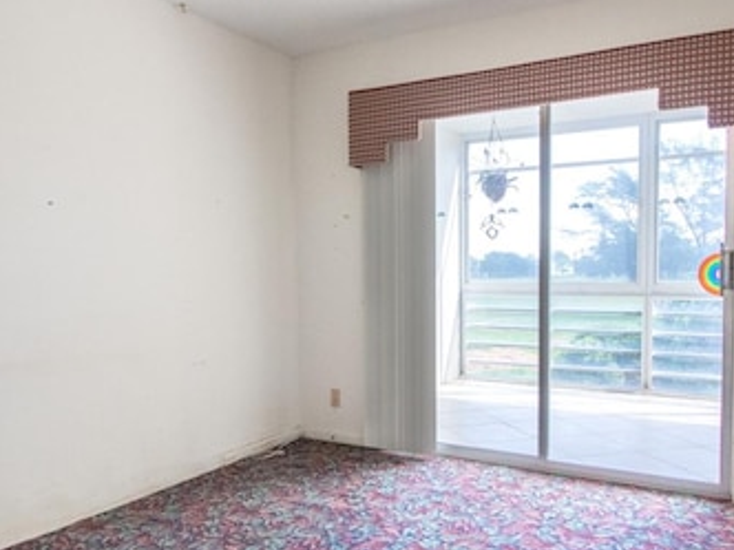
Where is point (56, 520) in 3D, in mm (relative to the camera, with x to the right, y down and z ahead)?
(-1350, 1076, 2759)

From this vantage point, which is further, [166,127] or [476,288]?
[476,288]

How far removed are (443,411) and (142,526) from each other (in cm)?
257

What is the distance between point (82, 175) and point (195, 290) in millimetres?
848

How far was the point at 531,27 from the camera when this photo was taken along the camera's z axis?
340 centimetres

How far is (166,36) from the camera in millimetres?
3365

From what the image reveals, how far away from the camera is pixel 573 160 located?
577 centimetres

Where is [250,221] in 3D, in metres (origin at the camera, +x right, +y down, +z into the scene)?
(-0.69, -0.31, 3.88)

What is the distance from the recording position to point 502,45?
3.48m

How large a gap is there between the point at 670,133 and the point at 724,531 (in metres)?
3.89

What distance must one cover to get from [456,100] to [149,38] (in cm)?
162

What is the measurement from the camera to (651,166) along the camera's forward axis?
5.58 metres

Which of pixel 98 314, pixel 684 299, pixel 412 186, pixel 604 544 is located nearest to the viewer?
pixel 604 544

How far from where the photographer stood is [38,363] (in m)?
2.73

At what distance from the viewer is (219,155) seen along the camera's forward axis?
3.67 metres

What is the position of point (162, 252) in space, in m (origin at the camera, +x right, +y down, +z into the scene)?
(-1.04, -0.10, 3.31)

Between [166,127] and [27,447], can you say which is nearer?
[27,447]

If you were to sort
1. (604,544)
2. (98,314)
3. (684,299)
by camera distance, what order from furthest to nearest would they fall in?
(684,299) → (98,314) → (604,544)

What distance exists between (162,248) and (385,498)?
5.55ft

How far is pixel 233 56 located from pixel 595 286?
382cm

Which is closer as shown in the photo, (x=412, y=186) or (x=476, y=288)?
(x=412, y=186)

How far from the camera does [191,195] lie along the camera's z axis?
3.48 meters

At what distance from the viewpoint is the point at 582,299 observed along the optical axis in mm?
5929
